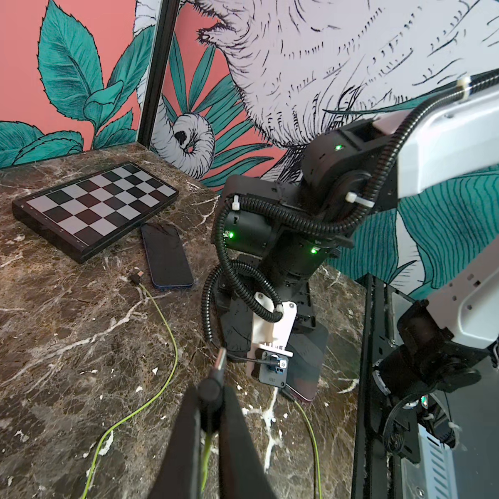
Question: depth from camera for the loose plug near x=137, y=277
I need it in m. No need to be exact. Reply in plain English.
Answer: Looking through the camera, the loose plug near x=137, y=277 is about 0.44 m away.

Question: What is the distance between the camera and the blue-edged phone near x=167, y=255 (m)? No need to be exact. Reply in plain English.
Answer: From the lens, the blue-edged phone near x=167, y=255 is about 0.50 m away.

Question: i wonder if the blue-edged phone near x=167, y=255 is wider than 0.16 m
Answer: no

